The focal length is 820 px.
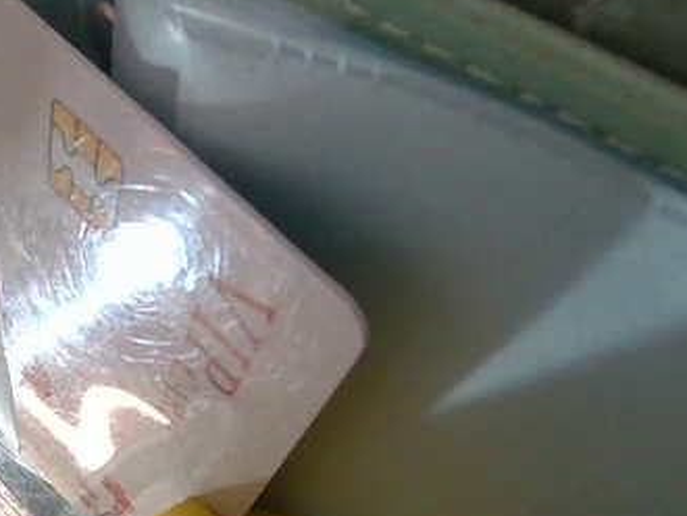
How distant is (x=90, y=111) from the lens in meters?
0.066

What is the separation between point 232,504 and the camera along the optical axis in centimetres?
8.4

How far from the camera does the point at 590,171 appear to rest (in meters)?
0.053

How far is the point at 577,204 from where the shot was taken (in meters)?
0.054

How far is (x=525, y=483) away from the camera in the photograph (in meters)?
0.068

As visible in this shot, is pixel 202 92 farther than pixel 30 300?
No

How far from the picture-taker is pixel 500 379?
0.064 meters

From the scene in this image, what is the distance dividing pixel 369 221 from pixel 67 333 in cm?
4.1

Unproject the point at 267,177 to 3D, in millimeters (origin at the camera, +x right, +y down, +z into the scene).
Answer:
(-6, -6, 65)

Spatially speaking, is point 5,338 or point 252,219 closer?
point 252,219

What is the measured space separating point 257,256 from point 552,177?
23mm

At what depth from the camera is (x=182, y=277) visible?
0.070 m

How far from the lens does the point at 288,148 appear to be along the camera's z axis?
63 mm

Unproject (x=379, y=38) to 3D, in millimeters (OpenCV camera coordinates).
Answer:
(2, -15, 56)

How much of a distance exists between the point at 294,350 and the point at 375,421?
0.46 inches

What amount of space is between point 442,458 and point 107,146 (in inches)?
1.53

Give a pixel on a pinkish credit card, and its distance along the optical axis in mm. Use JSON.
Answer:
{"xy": [117, 290], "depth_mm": 76}
